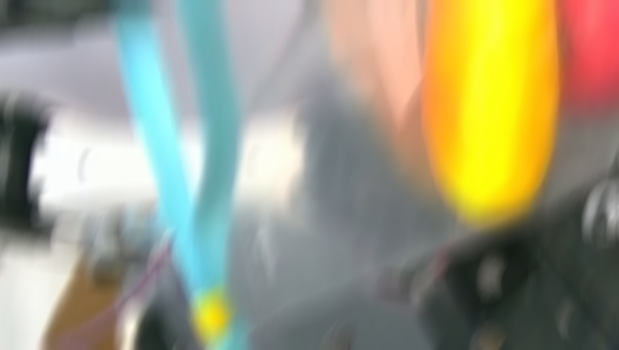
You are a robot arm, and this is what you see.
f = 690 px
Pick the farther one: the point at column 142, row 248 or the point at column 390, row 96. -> point at column 142, row 248
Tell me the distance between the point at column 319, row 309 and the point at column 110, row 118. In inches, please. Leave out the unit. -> 11.5
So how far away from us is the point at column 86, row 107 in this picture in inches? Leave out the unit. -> 28.5
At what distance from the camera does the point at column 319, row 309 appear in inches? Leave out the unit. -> 26.0
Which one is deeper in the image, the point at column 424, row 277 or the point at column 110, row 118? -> point at column 110, row 118
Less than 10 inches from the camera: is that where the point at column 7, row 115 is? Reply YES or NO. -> NO
